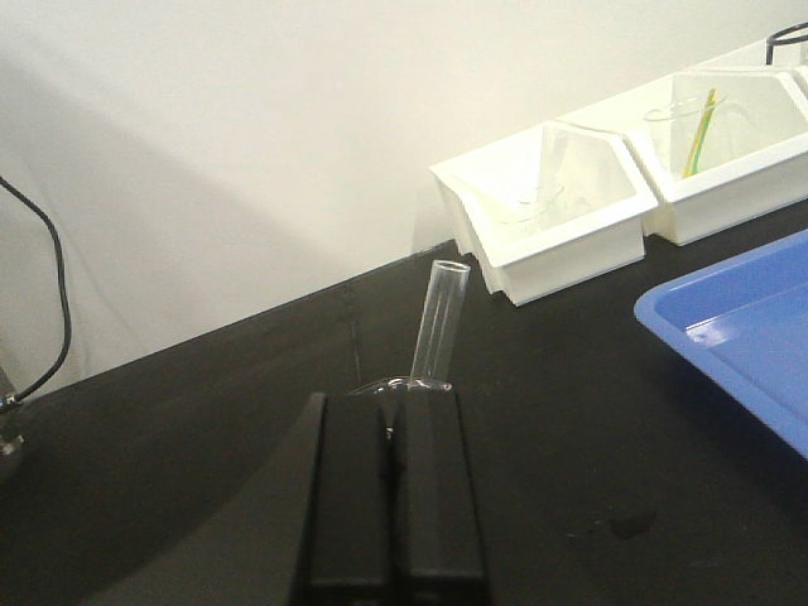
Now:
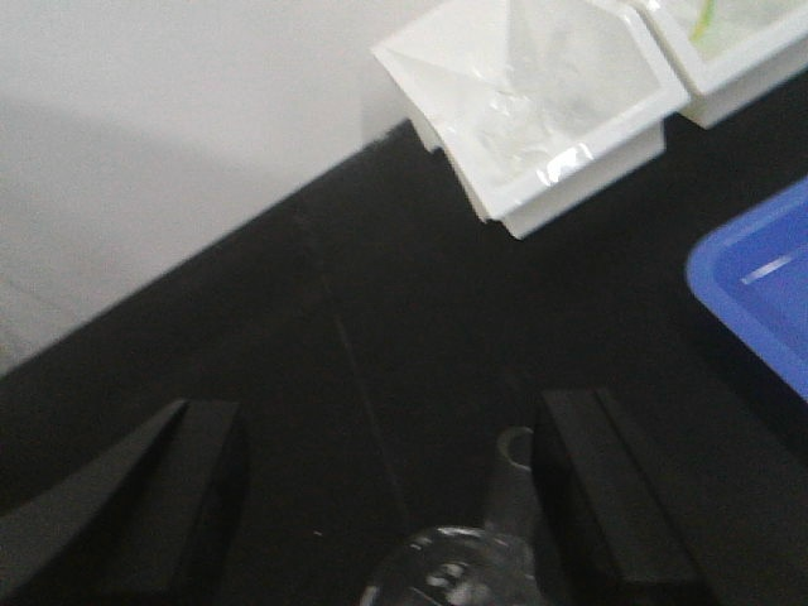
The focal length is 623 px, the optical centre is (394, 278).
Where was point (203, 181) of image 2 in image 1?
[279, 251]
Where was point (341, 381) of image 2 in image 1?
[345, 391]
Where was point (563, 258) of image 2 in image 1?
[549, 317]
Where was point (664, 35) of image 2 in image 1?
[641, 157]
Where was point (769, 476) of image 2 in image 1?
[673, 440]
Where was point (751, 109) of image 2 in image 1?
[719, 234]
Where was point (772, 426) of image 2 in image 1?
[683, 411]
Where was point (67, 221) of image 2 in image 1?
[166, 259]
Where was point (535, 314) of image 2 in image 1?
[516, 350]
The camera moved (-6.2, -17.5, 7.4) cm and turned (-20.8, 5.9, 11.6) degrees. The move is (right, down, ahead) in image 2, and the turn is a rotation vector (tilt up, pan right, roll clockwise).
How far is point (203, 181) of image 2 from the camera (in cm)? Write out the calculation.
In image 1: (279, 251)
Lens distortion: small
Without the rotation = (279, 251) rotated by (20.8, -5.9, -11.6) degrees = (171, 42)
Disparity in y = 42 − 181 = -139 px
Pixels from centre = 42 − 278 = -236 px
Depth = (focal length × move down − pixels from centre × move ahead) / disparity = (623 × (-17.5) − (-236) × 7.4) / (-139) = (-10902.5 − (-1746.4)) / (-139) = -9156.1 / (-139) = 65.9 cm
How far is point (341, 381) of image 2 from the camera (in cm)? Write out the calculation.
In image 1: (345, 391)
Lens distortion: small
Without the rotation = (345, 391) rotated by (20.8, -5.9, -11.6) degrees = (281, 178)
Disparity in y = 178 − 381 = -203 px
Pixels from centre = 178 − 278 = -100 px
Depth = (focal length × move down − pixels from centre × move ahead) / disparity = (623 × (-17.5) − (-100) × 7.4) / (-203) = (-10902.5 − (-740)) / (-203) = -10162.5 / (-203) = 50.1 cm
